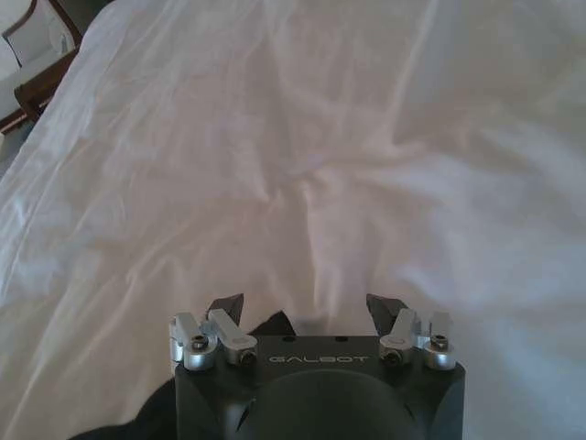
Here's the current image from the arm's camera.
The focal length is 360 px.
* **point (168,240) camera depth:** 14.3 in.
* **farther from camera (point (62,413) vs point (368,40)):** Point (368,40).
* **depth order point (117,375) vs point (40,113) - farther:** Point (40,113).
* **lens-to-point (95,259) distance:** 15.7 in.
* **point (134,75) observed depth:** 26.8 in.
